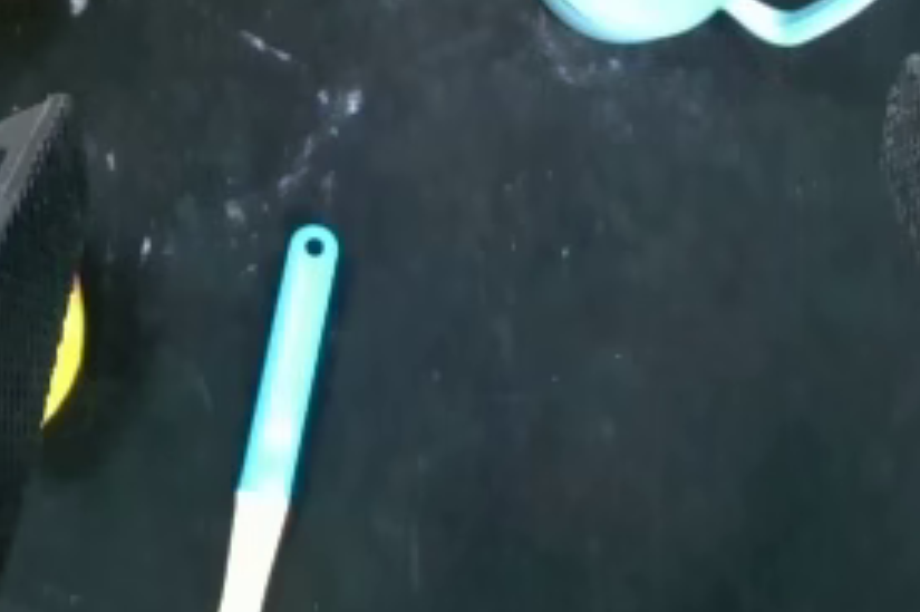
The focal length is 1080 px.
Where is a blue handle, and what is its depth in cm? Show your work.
Position in the image: (309, 259)
Endpoints: (265, 488), (319, 229)
Size in pixels = sqrt((319 - 265)^2 + (488 - 229)^2) = 265 px
Real size: about 7.4 cm
Depth = focal length * real size / size in pixels = 1080 * 7.4 / 265 = 30.2 cm
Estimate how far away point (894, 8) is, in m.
0.408
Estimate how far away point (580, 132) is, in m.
0.363
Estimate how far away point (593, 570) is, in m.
0.323
